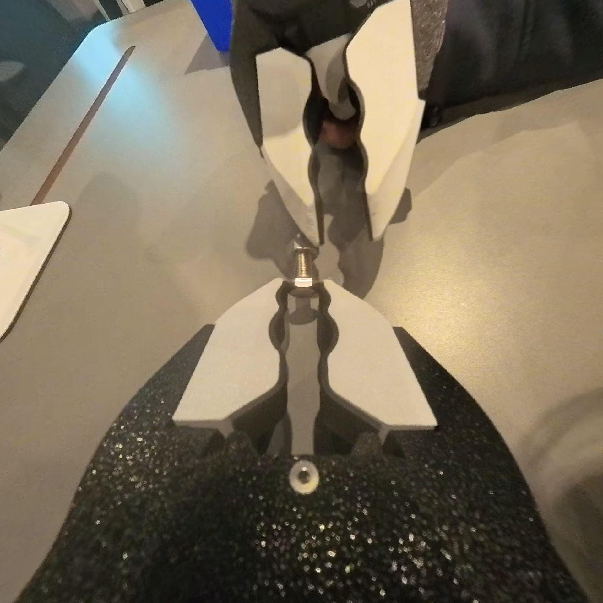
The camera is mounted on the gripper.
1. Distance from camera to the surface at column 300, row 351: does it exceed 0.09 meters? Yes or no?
yes
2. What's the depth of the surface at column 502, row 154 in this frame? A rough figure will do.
0.17 meters
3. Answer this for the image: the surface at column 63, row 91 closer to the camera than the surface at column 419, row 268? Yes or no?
no
